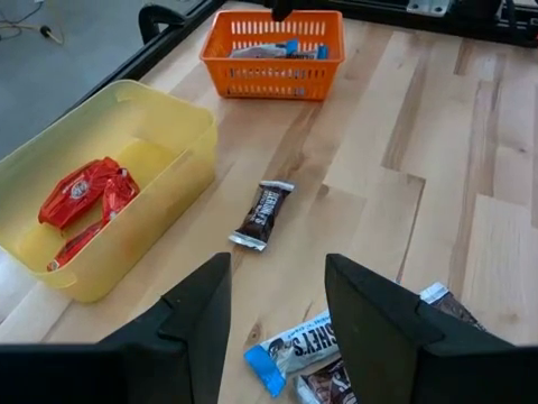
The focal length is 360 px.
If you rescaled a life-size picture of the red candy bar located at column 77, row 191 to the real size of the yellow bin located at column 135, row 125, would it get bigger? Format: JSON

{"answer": "yes"}

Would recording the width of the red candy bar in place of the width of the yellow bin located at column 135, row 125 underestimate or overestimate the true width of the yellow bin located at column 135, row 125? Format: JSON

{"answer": "underestimate"}

